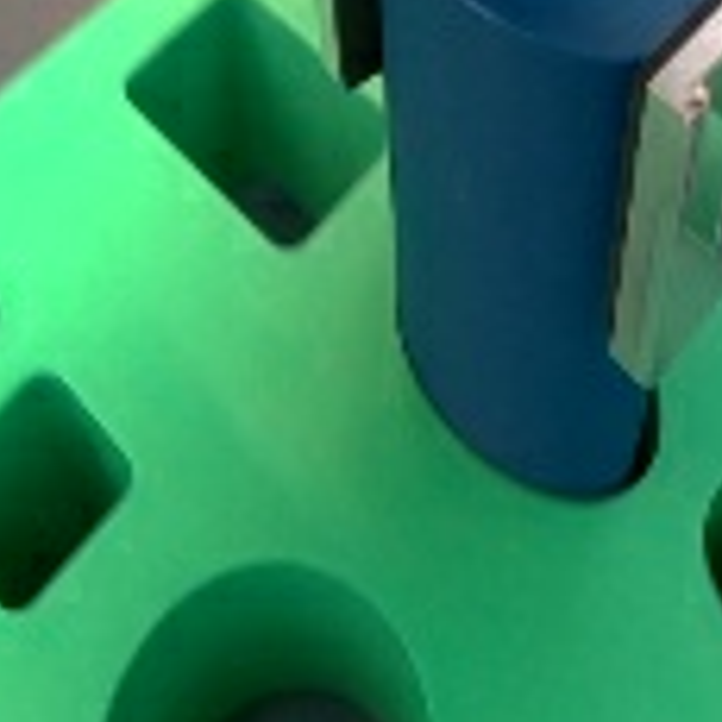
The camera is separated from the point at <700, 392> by 18.0 cm.
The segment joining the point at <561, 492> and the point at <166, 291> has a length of 8.0 cm.
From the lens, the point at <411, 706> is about 17.3 cm away.
